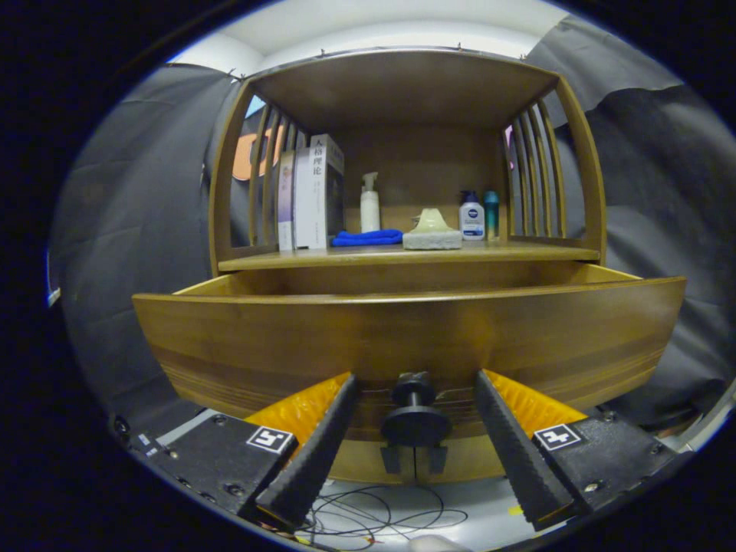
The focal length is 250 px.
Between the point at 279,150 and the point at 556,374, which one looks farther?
the point at 279,150

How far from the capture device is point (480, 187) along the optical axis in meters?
0.55

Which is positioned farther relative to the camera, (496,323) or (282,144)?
(282,144)

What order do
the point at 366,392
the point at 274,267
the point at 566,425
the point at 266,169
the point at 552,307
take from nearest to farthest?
the point at 566,425, the point at 552,307, the point at 366,392, the point at 274,267, the point at 266,169

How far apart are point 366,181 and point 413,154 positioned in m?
0.15

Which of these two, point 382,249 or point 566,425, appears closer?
point 566,425

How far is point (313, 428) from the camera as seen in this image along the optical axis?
85 millimetres

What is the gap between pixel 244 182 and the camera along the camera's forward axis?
95.5 centimetres

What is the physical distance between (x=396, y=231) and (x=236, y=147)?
0.35 m

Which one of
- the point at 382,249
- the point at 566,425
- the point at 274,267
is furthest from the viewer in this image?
the point at 382,249

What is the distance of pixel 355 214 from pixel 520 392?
0.58 metres

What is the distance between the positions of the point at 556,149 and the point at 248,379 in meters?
0.55

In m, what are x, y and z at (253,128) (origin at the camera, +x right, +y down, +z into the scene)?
(-0.623, -0.821, 0.897)

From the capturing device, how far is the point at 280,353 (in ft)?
0.48

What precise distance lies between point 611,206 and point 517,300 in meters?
0.91

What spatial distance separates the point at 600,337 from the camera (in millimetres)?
114

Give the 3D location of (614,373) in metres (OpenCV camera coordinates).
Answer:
(0.212, 0.103, 0.115)

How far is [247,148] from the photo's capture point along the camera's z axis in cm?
91.8

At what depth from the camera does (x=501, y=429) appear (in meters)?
0.07

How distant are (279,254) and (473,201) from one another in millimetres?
449

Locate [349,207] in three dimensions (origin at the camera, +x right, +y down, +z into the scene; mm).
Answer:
(-53, -199, 608)

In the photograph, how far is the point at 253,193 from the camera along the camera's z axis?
38.6 cm

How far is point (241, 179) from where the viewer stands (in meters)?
0.95
